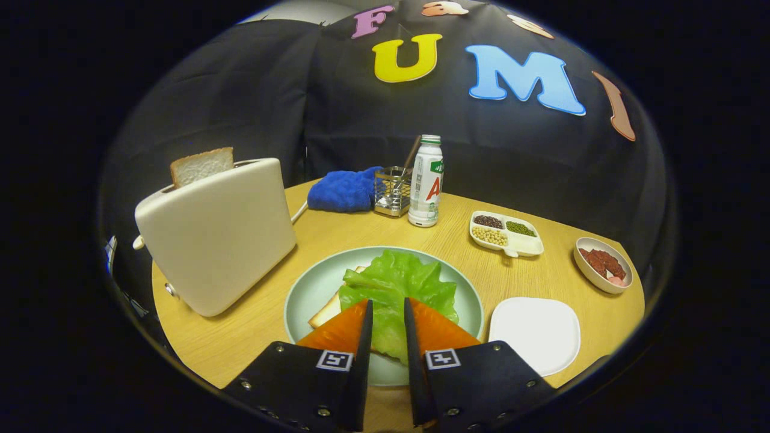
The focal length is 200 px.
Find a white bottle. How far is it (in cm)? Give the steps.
Position in the image: (426, 180)
Edges: (411, 179), (441, 182)
Span in pixels = √((441 - 411)² + (182 - 179)²) = 30 px
Physical span ≈ 5.8 cm
Distance from the camera = focal length · physical span / span in pixels = 200 · 5.8 / 30 = 38.7 cm
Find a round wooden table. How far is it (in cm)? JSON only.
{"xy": [253, 328], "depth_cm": 15.8}
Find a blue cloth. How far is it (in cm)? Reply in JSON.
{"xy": [343, 190], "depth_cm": 46.2}
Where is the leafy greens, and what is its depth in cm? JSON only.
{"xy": [397, 279], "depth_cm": 20.1}
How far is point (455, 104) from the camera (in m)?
0.478
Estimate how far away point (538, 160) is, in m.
0.413
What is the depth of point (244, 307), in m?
0.185
